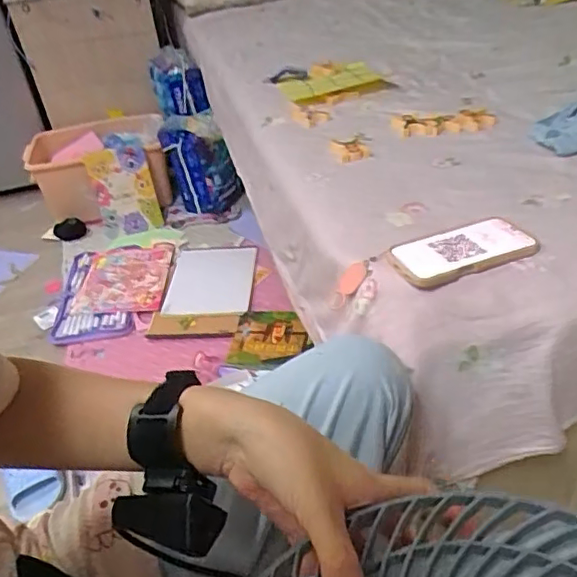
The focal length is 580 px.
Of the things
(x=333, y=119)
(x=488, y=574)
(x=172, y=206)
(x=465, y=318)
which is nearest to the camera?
(x=488, y=574)

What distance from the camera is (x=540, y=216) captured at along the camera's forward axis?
701 mm

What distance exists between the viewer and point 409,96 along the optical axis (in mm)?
1049

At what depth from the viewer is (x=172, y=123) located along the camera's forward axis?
1.707 meters

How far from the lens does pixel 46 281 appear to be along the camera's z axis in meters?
1.600

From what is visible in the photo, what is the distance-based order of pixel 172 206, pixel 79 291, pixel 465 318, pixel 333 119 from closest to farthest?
pixel 465 318, pixel 333 119, pixel 79 291, pixel 172 206

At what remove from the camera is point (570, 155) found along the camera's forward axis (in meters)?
0.835

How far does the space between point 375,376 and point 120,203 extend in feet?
4.376

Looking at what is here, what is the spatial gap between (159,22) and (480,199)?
1.599 m

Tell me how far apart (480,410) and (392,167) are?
372 millimetres

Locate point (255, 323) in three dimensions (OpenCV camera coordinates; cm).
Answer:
(-7.4, 7.9, 129.2)

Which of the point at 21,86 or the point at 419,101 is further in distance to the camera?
the point at 21,86

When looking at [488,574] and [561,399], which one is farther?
[561,399]

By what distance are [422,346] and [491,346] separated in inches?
2.90

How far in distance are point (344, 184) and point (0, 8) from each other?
5.033ft

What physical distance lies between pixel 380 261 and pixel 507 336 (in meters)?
0.156

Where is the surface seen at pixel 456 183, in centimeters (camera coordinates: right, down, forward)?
(22.8, -14.3, 78.4)

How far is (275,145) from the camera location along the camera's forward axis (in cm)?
98.2

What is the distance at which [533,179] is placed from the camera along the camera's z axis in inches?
30.91

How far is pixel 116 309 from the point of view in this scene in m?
1.380

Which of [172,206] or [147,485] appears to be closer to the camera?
[147,485]

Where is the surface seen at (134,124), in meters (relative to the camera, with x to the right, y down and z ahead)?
(-0.492, -0.524, 1.841)

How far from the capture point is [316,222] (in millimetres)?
779
